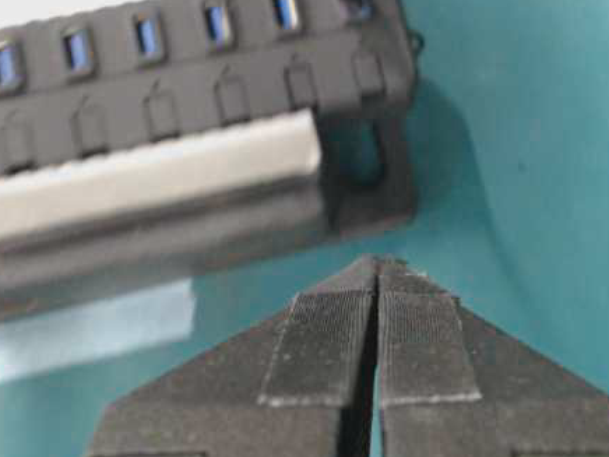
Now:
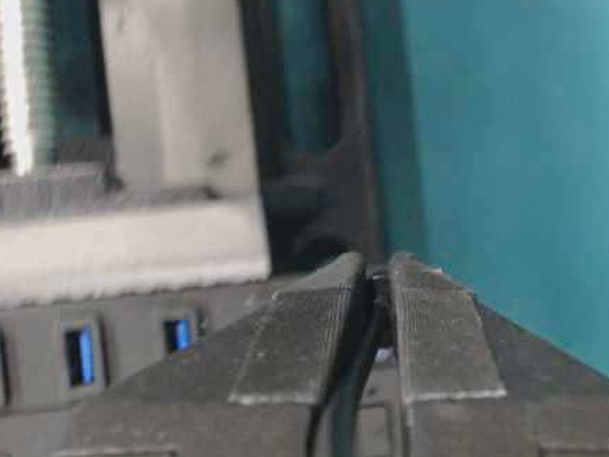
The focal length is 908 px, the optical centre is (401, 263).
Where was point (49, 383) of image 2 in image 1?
[124, 55]
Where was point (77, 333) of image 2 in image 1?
[141, 22]
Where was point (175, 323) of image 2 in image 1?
[211, 10]
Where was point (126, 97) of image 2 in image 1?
out of view
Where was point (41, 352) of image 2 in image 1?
[116, 35]
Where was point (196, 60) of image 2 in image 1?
out of view
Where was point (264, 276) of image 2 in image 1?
out of view
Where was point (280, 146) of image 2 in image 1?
out of view
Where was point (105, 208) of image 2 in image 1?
out of view
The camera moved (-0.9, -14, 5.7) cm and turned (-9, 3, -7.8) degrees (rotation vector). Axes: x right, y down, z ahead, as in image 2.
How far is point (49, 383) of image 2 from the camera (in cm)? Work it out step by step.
Match in image 1: (124, 55)
Lens distortion: small
With the camera's turn undone = (124, 55) rotated by (9, -3, 7.8) degrees = (98, -149)
Disparity in y = -149 - 383 = -532 px
Pixels from centre = -149 - 263 = -412 px
Depth = (focal length * move down - pixels from centre * move ahead) / disparity = (908 * (-14) - (-412) * 5.7) / (-532) = (-12712 - (-2348.4)) / (-532) = -10363.6 / (-532) = 19.5 cm
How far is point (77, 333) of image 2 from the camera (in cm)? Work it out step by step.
Match in image 1: (141, 22)
Lens distortion: small
With the camera's turn undone = (141, 22) rotated by (9, -3, 7.8) degrees = (120, -184)
Disparity in y = -184 - 333 = -517 px
Pixels from centre = -184 - 263 = -447 px
Depth = (focal length * move down - pixels from centre * move ahead) / disparity = (908 * (-14) - (-447) * 5.7) / (-517) = (-12712 - (-2547.9)) / (-517) = -10164.1 / (-517) = 19.7 cm
